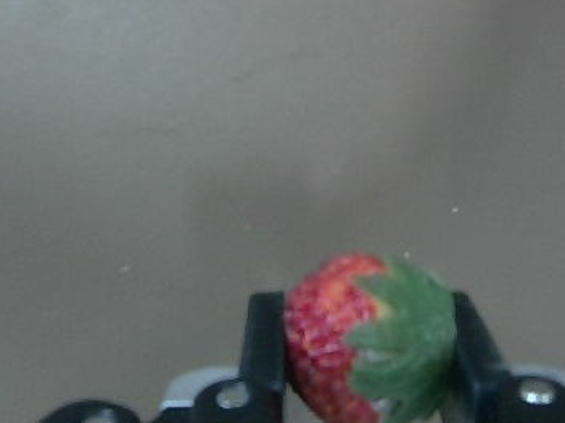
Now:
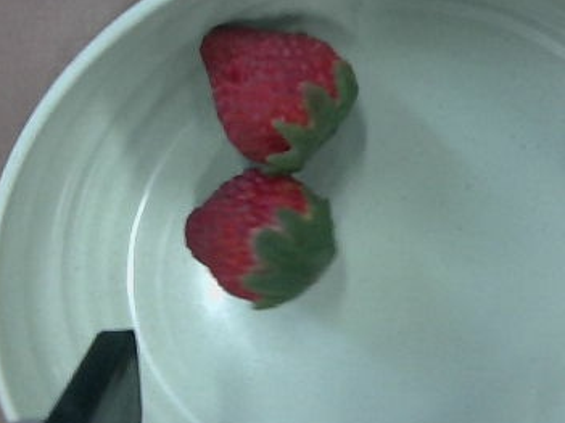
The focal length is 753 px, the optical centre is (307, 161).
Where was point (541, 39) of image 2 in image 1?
out of view
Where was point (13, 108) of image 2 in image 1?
out of view
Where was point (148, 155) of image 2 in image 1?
out of view
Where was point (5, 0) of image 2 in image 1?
out of view
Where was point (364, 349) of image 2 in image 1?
out of view
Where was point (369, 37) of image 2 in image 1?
out of view
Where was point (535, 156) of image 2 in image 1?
out of view
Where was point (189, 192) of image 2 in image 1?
out of view
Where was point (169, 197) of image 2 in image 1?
out of view
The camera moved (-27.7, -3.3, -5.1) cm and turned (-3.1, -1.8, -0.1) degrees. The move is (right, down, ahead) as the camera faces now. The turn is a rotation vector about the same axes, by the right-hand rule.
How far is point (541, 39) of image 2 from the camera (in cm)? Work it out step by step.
In image 1: out of view, so can't triangulate
Depth ≈ 17.2 cm
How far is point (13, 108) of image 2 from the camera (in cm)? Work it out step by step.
In image 1: out of view, so can't triangulate
Depth ≈ 18.8 cm
